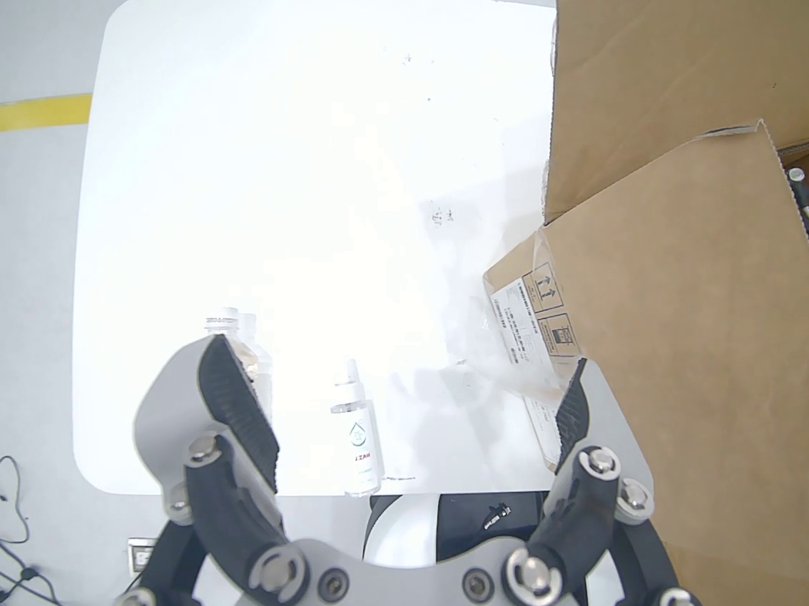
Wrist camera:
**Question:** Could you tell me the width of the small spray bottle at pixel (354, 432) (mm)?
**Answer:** 39mm

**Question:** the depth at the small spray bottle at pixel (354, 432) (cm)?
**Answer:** 33.6cm

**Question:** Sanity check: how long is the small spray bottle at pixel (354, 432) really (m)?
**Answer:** 0.124m

